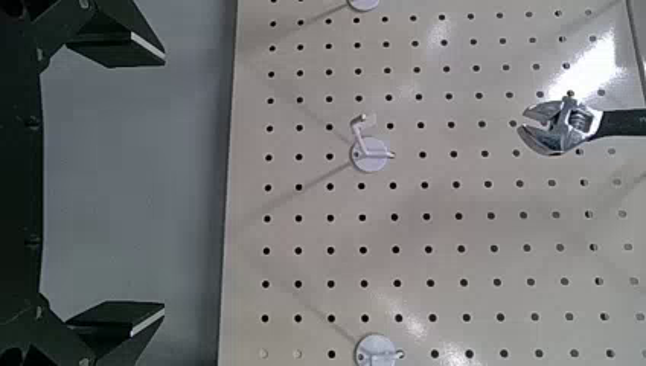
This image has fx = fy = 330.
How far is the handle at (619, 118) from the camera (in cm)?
22.0
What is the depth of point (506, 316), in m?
0.279
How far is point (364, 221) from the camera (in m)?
0.299
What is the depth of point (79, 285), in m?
0.332
